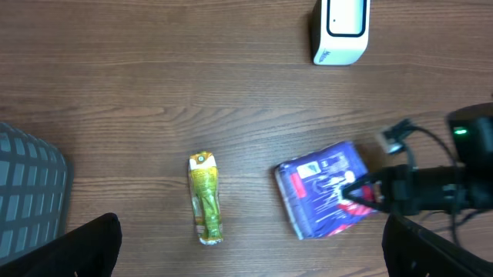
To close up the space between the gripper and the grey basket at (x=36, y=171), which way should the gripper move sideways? left
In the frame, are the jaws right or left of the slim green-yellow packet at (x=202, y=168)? right
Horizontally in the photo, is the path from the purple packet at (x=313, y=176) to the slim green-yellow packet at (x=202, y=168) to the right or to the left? left
